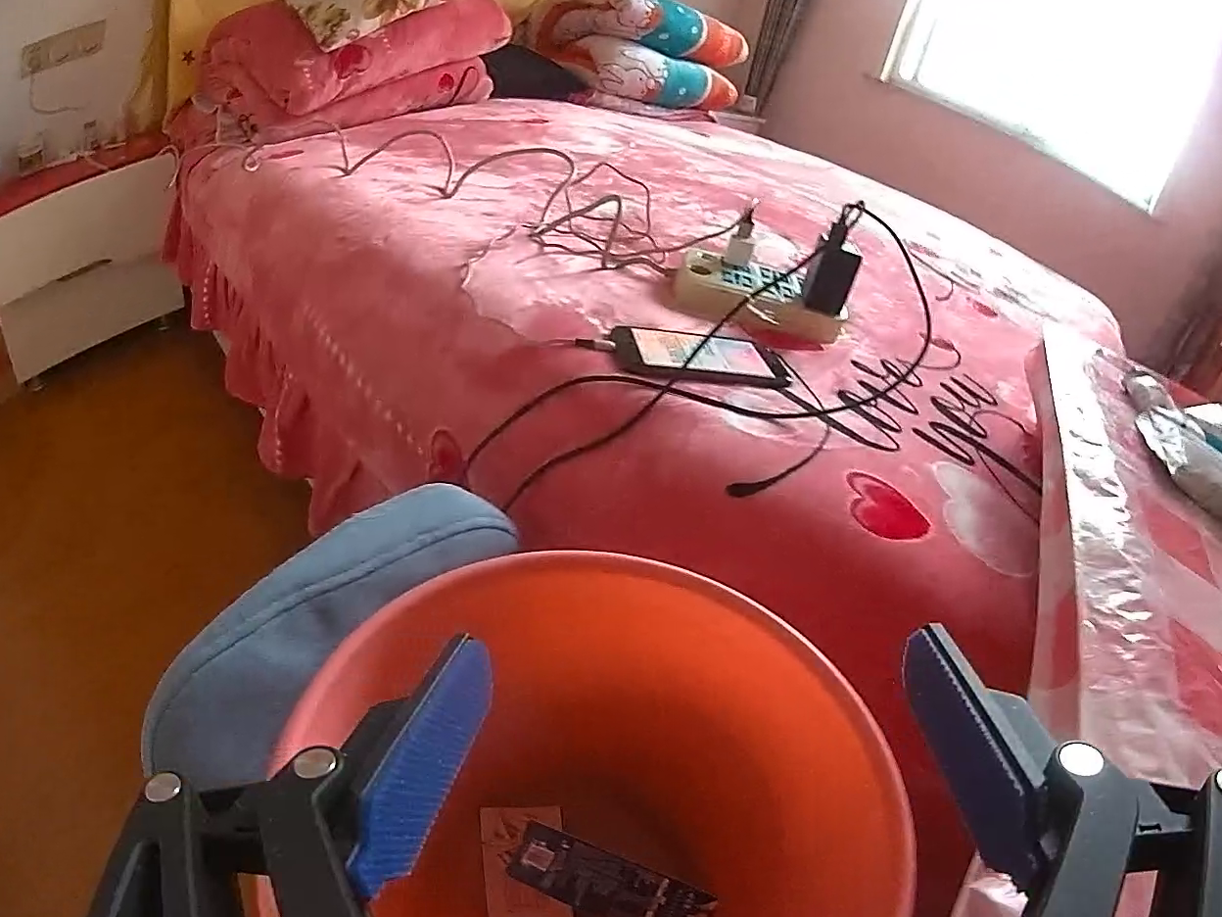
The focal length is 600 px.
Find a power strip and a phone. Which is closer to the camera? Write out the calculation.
Power strip: at (707, 286), depth ≈ 53.9 cm
Phone: at (658, 352), depth ≈ 44.0 cm
Compare the depths: 44.0 < 53.9
Closer: phone
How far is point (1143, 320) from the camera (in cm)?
207.0
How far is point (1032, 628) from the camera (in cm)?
29.2
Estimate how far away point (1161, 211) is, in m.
1.82
